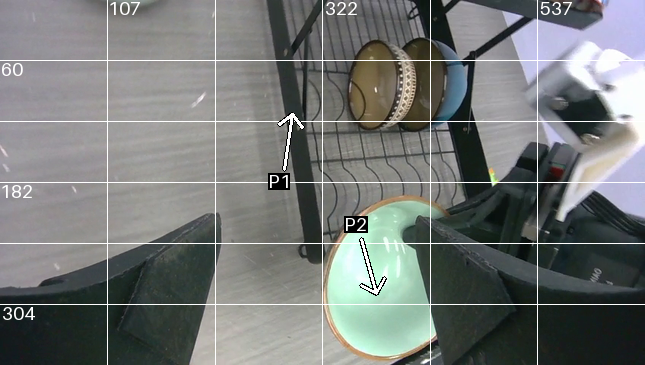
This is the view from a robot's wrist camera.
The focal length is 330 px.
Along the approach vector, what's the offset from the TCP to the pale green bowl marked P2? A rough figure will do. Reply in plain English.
20 mm ahead.

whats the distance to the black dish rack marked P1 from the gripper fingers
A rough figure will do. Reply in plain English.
It measures 256 mm.

